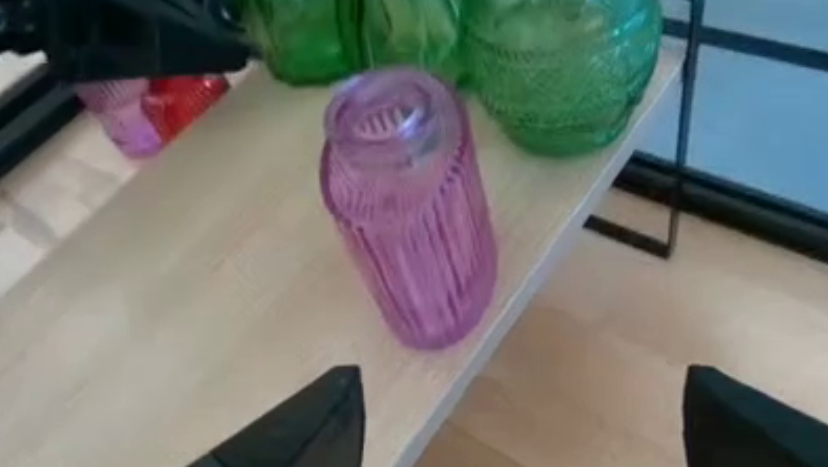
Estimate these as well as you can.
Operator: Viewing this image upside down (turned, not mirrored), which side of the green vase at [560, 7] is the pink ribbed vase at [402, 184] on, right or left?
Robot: Right
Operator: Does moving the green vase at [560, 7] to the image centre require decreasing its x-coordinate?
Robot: Yes
